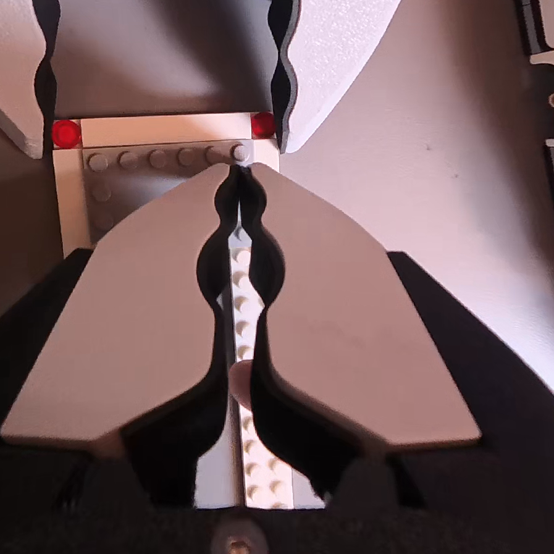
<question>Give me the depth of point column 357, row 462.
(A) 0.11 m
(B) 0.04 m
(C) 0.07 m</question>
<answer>(C) 0.07 m</answer>
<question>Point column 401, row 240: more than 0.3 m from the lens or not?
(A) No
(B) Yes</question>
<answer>(A) No</answer>
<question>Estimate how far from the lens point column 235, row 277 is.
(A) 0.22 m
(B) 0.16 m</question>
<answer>(B) 0.16 m</answer>
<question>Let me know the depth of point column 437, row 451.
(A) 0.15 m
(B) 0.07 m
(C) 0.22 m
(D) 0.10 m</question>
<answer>(B) 0.07 m</answer>
